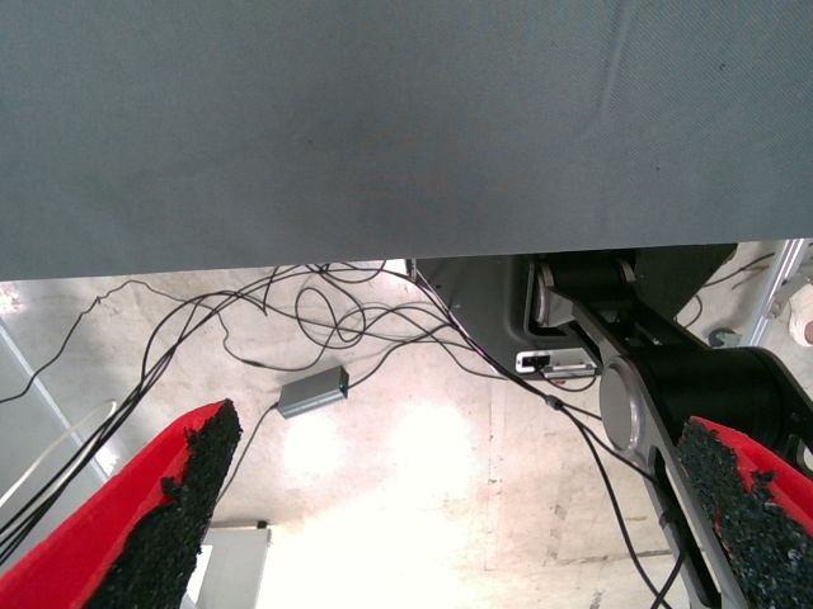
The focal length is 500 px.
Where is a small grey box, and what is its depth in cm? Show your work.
Pixel: (325, 387)
Edge pixels: (278, 404), (346, 380)
Apparent span = sqrt((346 - 278)**2 + (404 - 380)**2) = 72 px
True span ~ 21.8 cm
Depth = focal length * true span / apparent span = 500 * 21.8 / 72 = 151.4 cm
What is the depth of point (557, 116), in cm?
21.0
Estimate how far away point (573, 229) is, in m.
0.243
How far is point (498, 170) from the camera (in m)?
0.223
